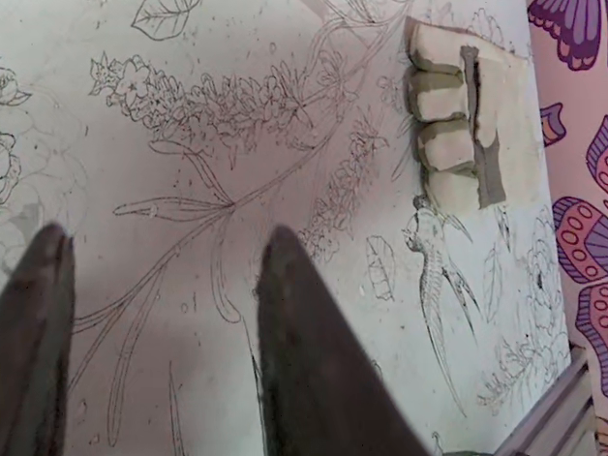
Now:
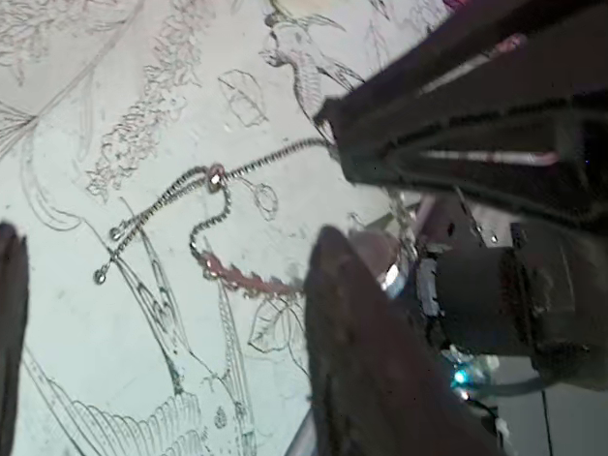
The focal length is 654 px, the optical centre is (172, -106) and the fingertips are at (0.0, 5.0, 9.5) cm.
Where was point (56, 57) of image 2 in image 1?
[260, 157]
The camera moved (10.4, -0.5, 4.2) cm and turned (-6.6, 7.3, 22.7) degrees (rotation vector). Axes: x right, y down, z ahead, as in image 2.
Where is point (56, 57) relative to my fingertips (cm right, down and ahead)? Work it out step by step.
Match in image 1: (260, 157)
Lens distortion: small
With the camera's turn undone = (260, 157) rotated by (6.6, -7.3, -22.7) degrees = (252, 36)
Disparity in x = 252 - 56 = 196 px
Pixels from centre = 252 - 172 = 80 px
Depth = (focal length × move right - pixels from centre × move ahead) / disparity = (654 × 10.4 - 80 × 4.2) / 196 = (6801.6 - 336) / 196 = 6465.6 / 196 = 33.0 cm
Right of the camera ≈ -5.8 cm
Down from the camera ≈ 7.7 cm
From the fingertips = (right, down, depth) - fingertips = (-5.8, 7.7, 33.0) - (0.0, 5.0, 9.5) = (-5.8, 2.7, 23.5) cm
If I closed now, would that point be between the fingertips? no
